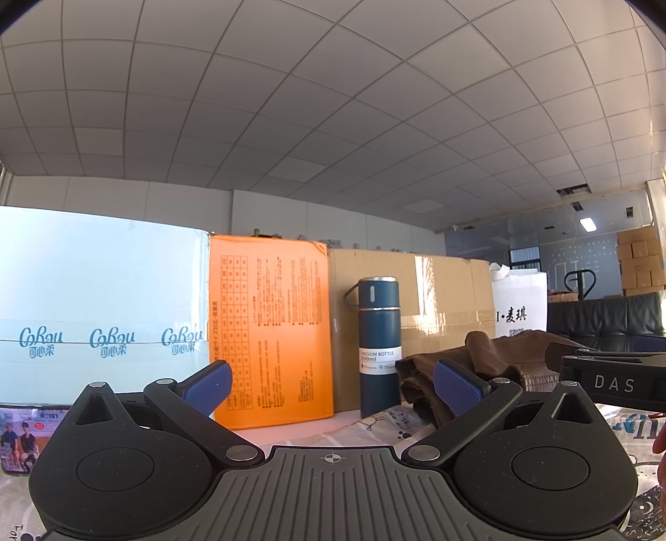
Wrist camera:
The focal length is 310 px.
How much farther the point at (x=597, y=301) is than the point at (x=199, y=343) from the camera: 3 ft.
The point at (x=436, y=33) has a depth from the camera of 5 ft.
From the camera's viewpoint, the farther of the point at (x=421, y=45) and the point at (x=471, y=199) is the point at (x=471, y=199).
